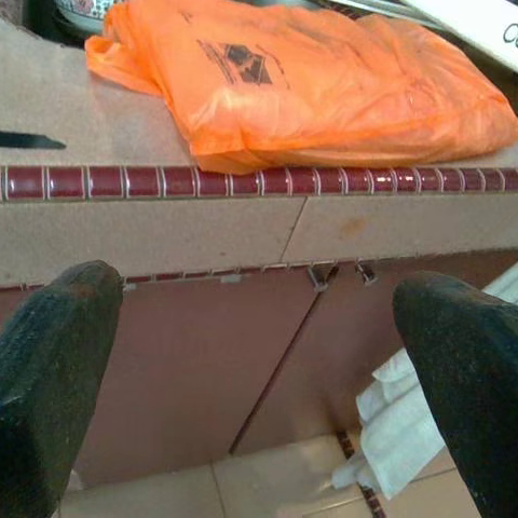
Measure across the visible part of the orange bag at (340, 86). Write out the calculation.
True size: about 28.3 cm
Edge pixels: (122, 86), (495, 86)
Apparent size = 495 - 122 = 373 px
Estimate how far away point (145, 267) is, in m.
0.28
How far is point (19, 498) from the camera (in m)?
0.06
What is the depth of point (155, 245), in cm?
27.0
